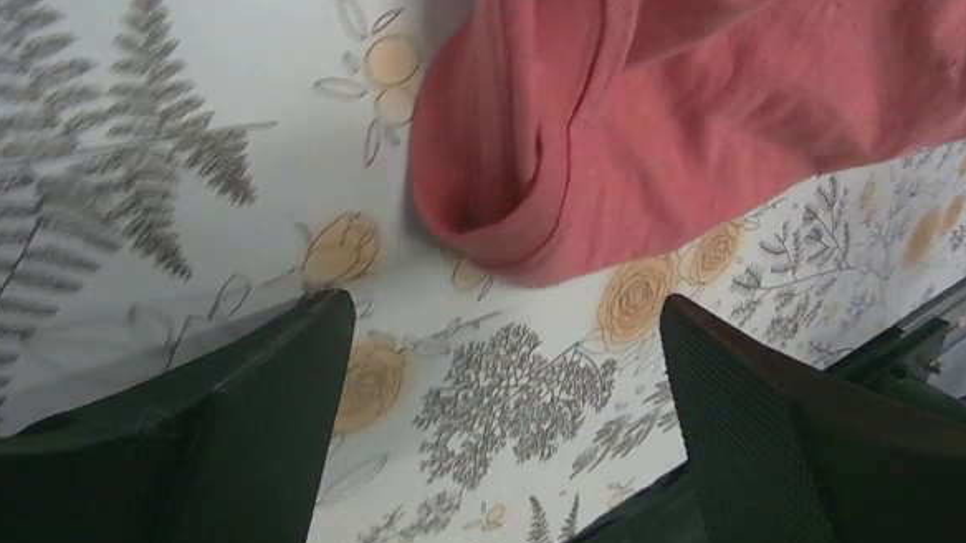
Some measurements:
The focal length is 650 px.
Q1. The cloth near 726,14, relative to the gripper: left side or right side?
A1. Right

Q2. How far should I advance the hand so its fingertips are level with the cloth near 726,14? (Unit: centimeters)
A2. 3.3 centimeters

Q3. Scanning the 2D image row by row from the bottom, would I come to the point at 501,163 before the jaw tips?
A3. No

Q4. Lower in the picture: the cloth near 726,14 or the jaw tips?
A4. The jaw tips

